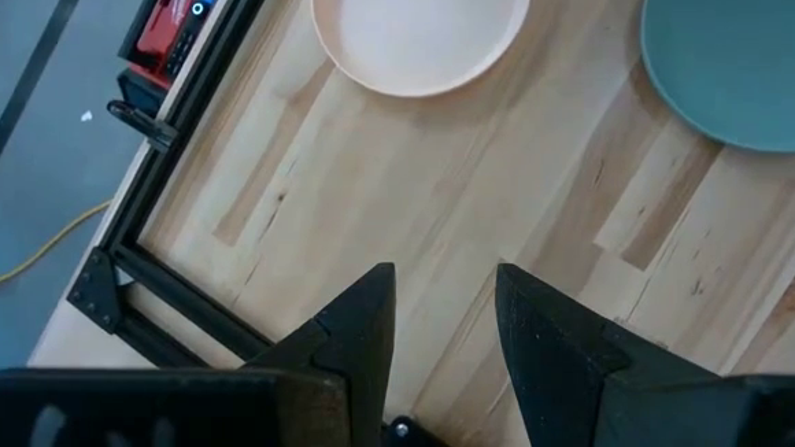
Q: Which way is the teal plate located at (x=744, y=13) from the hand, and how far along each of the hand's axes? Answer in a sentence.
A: In the tool frame, the teal plate located at (x=744, y=13) is offset from the fingertips by 9.6 inches right, 3.1 inches up and 10.6 inches forward.
